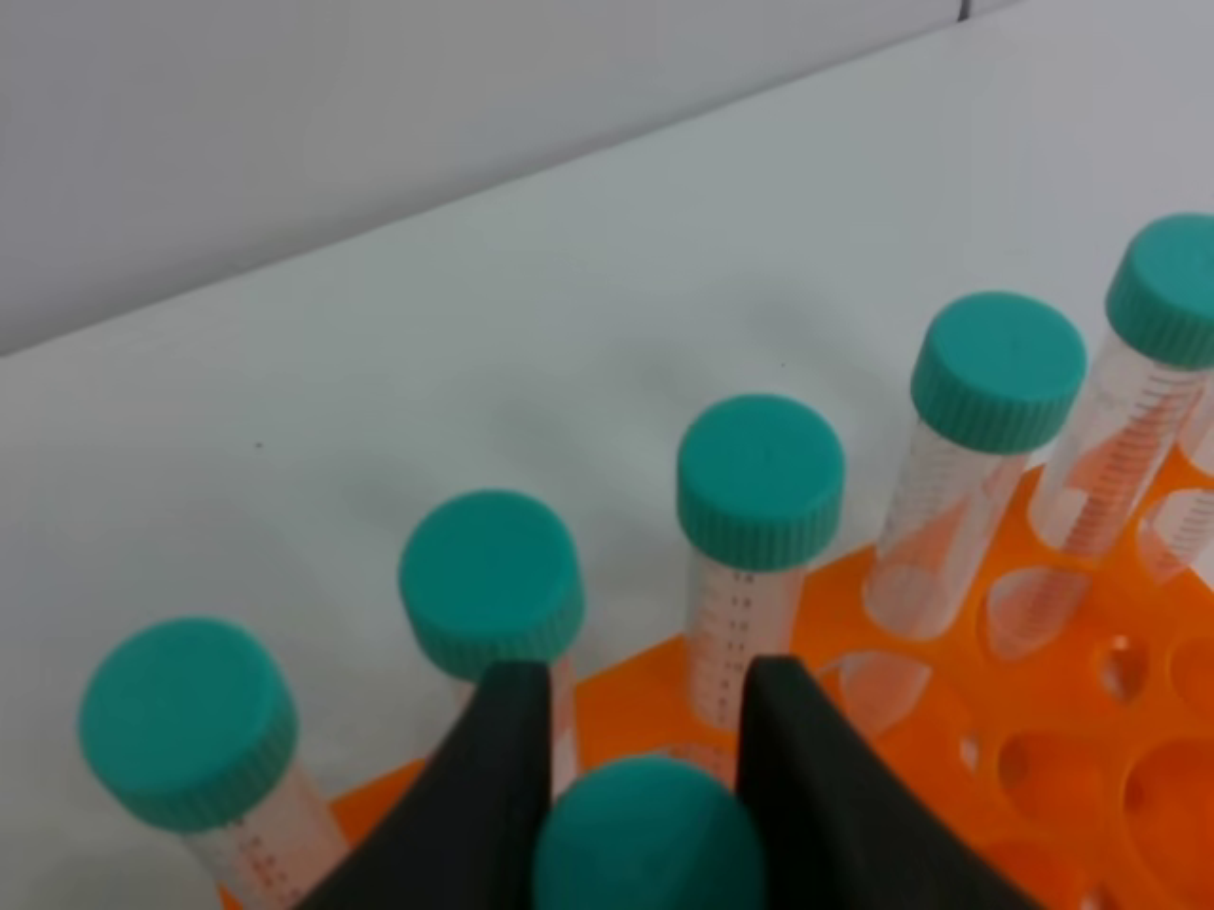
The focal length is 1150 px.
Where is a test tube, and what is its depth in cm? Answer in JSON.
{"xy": [647, 846], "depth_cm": 10.1}
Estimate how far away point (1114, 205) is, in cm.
37.5
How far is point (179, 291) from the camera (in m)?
0.371
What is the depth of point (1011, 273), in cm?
35.6
